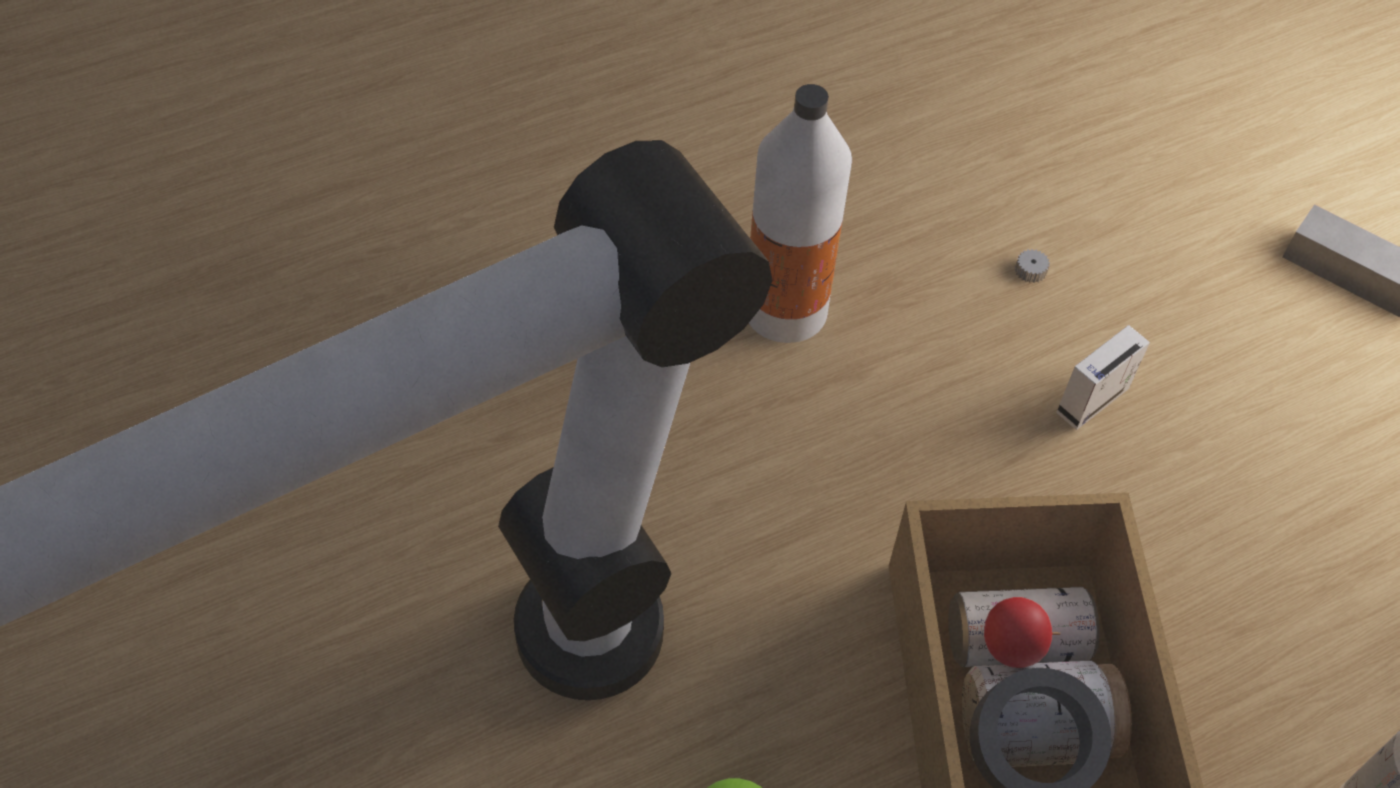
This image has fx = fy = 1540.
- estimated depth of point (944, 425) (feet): 5.1
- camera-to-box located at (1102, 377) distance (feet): 4.9
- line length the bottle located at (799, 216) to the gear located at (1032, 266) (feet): 1.1
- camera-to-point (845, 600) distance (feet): 4.7
